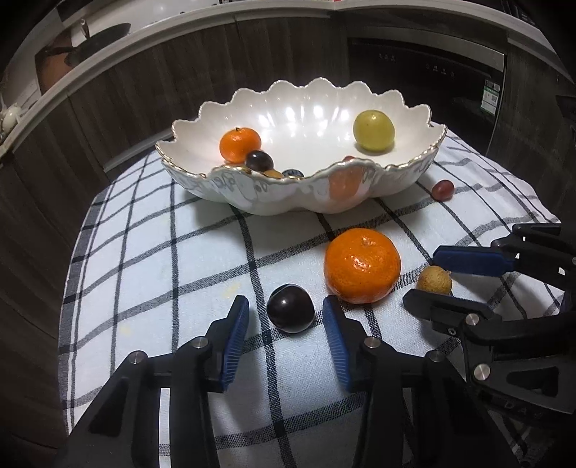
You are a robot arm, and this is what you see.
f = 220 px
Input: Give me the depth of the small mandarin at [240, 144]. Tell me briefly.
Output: Roughly 8.3 inches from the viewpoint.
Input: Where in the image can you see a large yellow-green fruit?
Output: [373, 130]
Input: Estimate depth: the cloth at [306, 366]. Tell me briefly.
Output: That's 4.1 inches.
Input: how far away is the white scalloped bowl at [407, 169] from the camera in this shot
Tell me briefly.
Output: It's roughly 4.5 inches from the lens.
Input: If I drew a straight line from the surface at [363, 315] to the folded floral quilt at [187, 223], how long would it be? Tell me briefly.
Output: This image doesn't seem to have a folded floral quilt in it.
